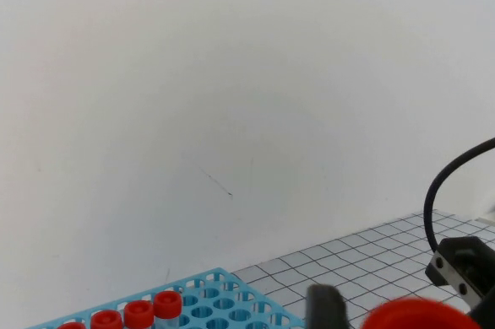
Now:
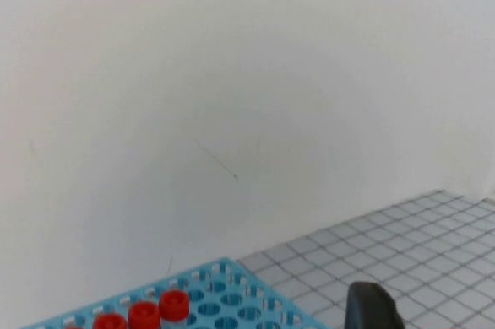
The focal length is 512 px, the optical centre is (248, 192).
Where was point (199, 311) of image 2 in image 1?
[193, 314]
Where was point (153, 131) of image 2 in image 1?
[150, 146]
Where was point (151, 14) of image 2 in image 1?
[148, 40]
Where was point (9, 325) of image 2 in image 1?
[14, 328]
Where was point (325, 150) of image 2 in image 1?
[315, 168]
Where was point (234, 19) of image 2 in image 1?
[225, 45]
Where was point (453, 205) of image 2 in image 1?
[443, 223]
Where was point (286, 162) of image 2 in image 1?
[278, 178]
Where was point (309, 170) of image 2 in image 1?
[300, 187]
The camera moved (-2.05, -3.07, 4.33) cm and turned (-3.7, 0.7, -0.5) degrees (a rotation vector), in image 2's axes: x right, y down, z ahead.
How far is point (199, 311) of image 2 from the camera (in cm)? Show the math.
Match in image 1: (193, 314)
Lens distortion: small
Without the rotation = (193, 314) rotated by (3.7, -0.7, 0.5) degrees = (187, 279)
Shift in y = 279 - 311 = -32 px
Pixels from centre = 279 - 192 = 87 px
Depth = (focal length * move down - pixels from centre * move ahead) / shift = (512 * (-3.07) - 87 * 4.33) / (-32) = (-1571.84 - 376.71) / (-32) = -1948.55 / (-32) = 60.9 cm
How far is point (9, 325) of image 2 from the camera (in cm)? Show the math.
Match in image 1: (14, 328)
Lens distortion: small
Without the rotation = (14, 328) rotated by (3.7, -0.7, 0.5) degrees = (9, 292)
Shift in y = 292 - 325 = -33 px
Pixels from centre = 292 - 192 = 100 px
Depth = (focal length * move down - pixels from centre * move ahead) / shift = (512 * (-3.07) - 100 * 4.33) / (-33) = (-1571.84 - 433) / (-33) = -2004.84 / (-33) = 60.8 cm
